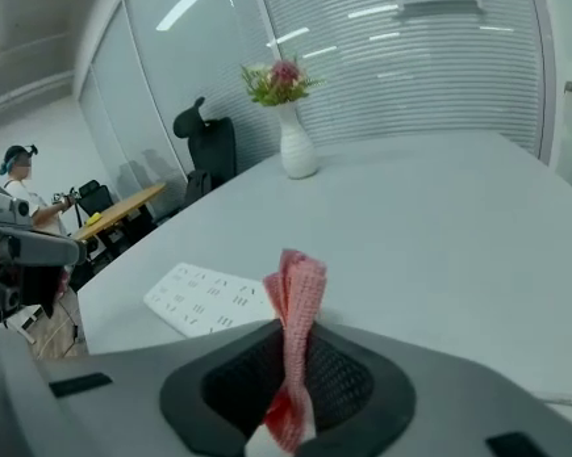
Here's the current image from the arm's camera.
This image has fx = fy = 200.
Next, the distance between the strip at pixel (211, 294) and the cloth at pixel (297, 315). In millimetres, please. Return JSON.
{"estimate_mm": 156}
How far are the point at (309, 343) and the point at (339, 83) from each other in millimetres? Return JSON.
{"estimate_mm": 948}
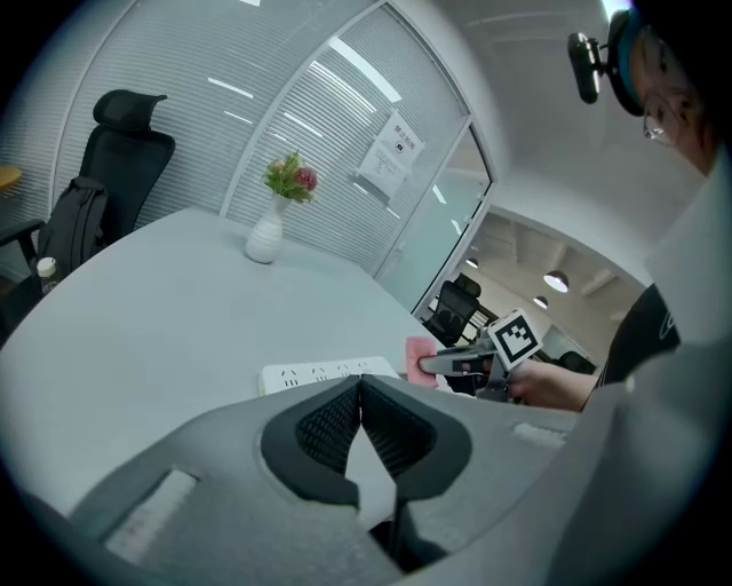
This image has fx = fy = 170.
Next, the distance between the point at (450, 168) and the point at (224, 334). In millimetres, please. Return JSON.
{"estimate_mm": 1906}
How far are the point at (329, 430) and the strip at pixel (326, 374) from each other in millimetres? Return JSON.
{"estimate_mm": 166}
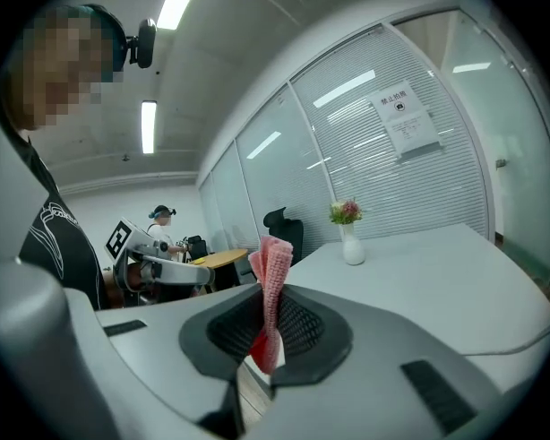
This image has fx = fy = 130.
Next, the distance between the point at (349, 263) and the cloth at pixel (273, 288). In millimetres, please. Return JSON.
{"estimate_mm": 662}
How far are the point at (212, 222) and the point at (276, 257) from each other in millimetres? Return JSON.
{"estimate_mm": 3397}
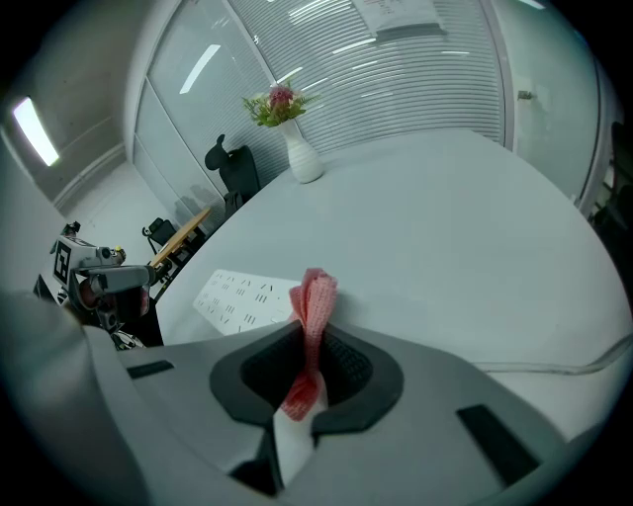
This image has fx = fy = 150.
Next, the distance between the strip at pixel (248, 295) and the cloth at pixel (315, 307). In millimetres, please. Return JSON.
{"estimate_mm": 115}
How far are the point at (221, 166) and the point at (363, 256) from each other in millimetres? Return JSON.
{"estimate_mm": 1248}
